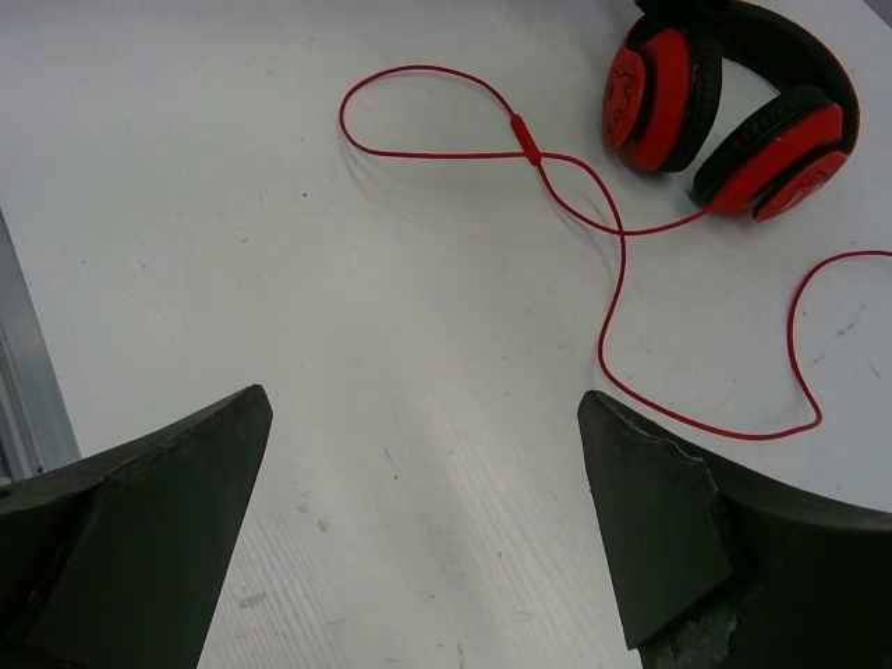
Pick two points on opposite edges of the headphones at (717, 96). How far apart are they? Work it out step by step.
True size ≈ 15.9 cm
Edge pixels: (623, 43), (840, 166)
Apparent size = √((840 − 623)² + (166 − 43)²) = 249 px
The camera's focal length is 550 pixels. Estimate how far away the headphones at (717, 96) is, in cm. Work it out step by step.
Depth = focal length × true size ÷ apparent size = 550 × 15.9 ÷ 249 = 35.1 cm
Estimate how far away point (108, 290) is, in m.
0.34
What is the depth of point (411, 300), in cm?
35.3
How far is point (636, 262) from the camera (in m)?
0.37
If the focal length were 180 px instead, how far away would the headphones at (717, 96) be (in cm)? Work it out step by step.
Depth = focal length × true size ÷ apparent size = 180 × 15.9 ÷ 249 = 11.5 cm
